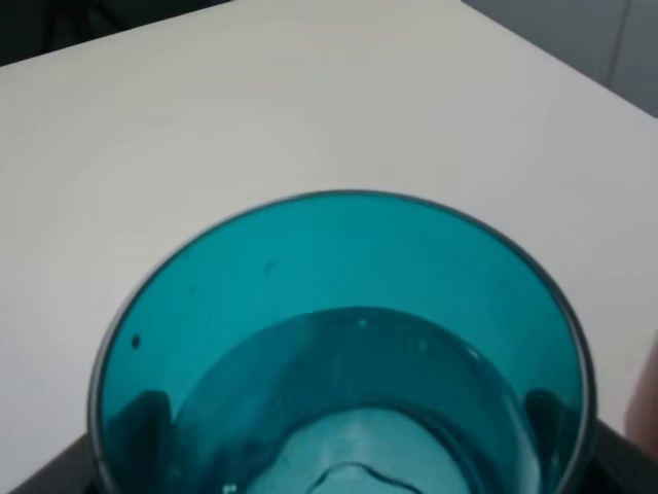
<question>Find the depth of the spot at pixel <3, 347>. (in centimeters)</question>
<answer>Looks like 35.1 centimeters.</answer>
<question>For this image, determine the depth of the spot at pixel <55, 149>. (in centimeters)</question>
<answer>Roughly 47.7 centimeters.</answer>
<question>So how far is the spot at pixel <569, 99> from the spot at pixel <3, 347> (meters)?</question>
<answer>Just about 0.404 meters.</answer>
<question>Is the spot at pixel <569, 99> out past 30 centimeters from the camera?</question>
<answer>yep</answer>
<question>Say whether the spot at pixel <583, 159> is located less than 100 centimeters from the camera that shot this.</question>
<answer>yep</answer>
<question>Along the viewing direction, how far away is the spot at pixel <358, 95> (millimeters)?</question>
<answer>That's 482 millimeters.</answer>
